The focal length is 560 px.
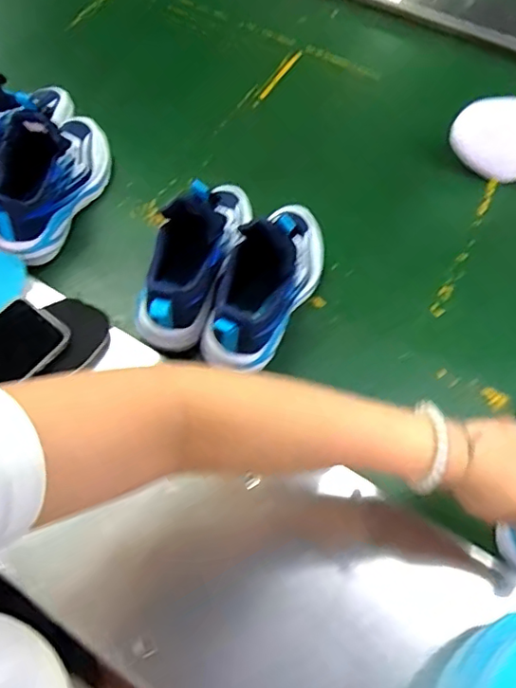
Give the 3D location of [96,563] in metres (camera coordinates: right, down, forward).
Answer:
(-0.144, 0.192, 0.508)

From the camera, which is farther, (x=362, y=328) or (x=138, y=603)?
(x=362, y=328)

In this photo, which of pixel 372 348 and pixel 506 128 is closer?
pixel 372 348

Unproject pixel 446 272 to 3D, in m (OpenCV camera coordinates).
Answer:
(0.232, -0.091, 0.710)

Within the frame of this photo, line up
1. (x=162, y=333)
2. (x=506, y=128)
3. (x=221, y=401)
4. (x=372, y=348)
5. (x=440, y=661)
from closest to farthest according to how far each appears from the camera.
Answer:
(x=221, y=401), (x=440, y=661), (x=162, y=333), (x=372, y=348), (x=506, y=128)

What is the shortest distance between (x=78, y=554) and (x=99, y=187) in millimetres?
439

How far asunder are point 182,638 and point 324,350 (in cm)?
30.9

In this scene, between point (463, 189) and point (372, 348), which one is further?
point (463, 189)

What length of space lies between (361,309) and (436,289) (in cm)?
9.7

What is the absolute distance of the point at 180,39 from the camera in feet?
3.174

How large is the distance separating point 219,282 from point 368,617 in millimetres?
329

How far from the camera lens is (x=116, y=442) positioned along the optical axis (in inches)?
13.87

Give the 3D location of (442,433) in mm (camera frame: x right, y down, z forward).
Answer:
(134, 64, 430)

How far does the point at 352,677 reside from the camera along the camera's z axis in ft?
1.565

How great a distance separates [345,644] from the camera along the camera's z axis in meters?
0.486

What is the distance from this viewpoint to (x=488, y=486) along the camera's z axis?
17.15 inches

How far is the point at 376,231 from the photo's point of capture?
74.7 centimetres

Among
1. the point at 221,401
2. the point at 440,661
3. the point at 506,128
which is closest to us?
the point at 221,401

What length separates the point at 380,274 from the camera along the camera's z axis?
708mm

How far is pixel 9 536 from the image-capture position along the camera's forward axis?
27.2 cm

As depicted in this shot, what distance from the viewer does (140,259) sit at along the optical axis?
2.165ft

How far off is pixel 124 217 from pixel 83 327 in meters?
0.190

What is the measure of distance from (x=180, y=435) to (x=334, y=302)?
0.350 metres
